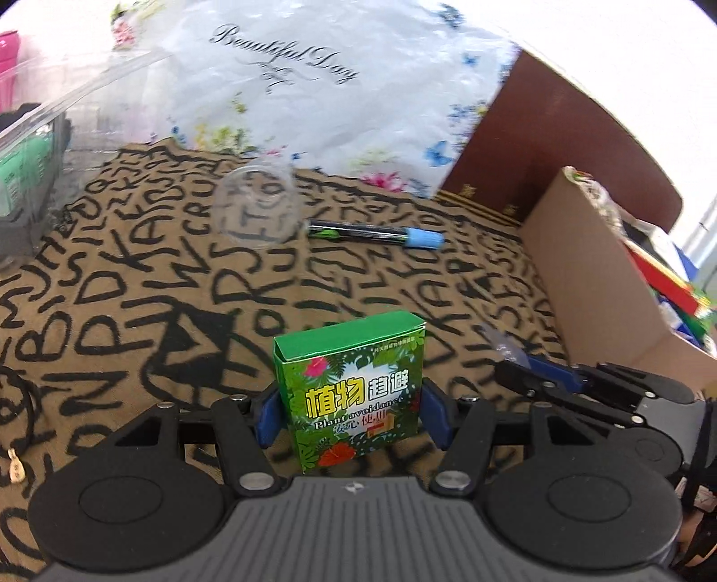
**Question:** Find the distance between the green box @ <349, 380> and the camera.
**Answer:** 11.9 cm

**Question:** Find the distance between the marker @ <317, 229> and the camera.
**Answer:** 26.5 cm

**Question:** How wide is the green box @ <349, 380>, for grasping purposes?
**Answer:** 5.4 cm

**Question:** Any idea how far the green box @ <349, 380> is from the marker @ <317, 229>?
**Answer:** 17.3 cm

